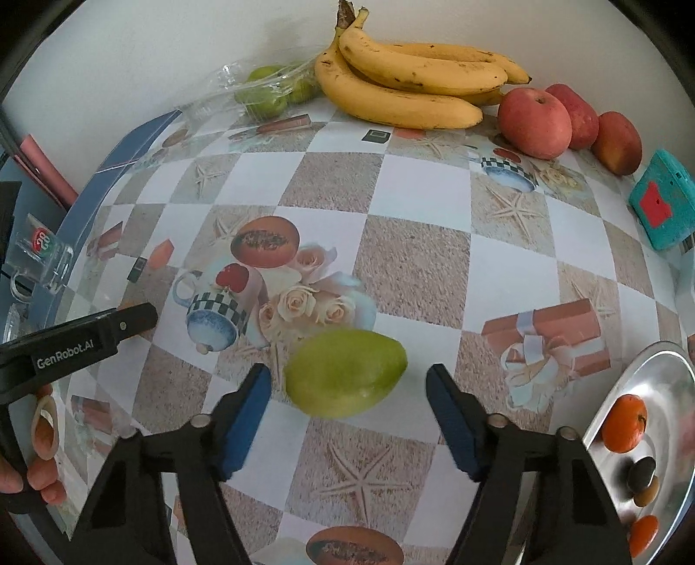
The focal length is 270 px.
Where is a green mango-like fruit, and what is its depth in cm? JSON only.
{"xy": [339, 373], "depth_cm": 10.3}
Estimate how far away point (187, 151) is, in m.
0.243
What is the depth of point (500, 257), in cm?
14.4
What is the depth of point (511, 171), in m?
0.168
